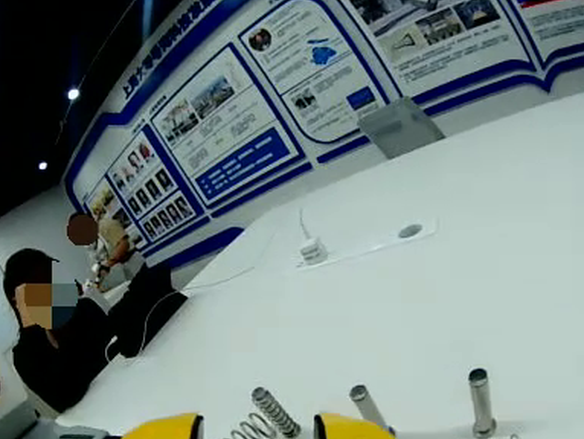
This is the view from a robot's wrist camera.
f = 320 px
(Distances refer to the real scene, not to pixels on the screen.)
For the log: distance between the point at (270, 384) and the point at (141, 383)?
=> approx. 0.30 m
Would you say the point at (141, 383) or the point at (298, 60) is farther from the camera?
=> the point at (298, 60)
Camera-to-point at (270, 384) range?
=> approx. 0.31 m
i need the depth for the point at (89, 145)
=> approx. 3.36 m
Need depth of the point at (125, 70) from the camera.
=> approx. 2.63 m
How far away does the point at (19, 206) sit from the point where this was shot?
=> approx. 3.46 m
